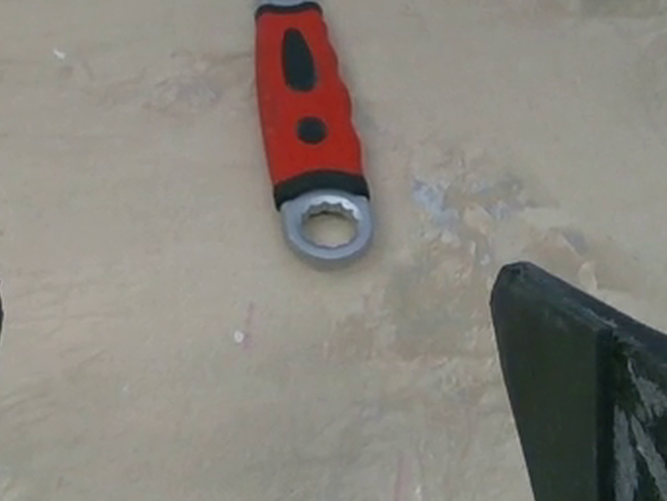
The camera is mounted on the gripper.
In terms of depth, which comes first from the camera: pixel (263,368) or pixel (470,202)?
Answer: pixel (263,368)
Could you estimate how far pixel (104,53) is from the camera, in millimeters?
Answer: 356 mm
what's the gap in depth from pixel (525,314) to pixel (259,415)
Give it in millimeters.
Answer: 121 mm
What's the distance to pixel (225,91) from the camera position, in millimeters?
Answer: 346 mm
Distance between pixel (259,415) and pixel (470,202) please
Give it in millimeters.
Answer: 114 mm
From the viewpoint of this shot, is pixel (268,374) under 100 mm away? Yes or no?
Answer: no
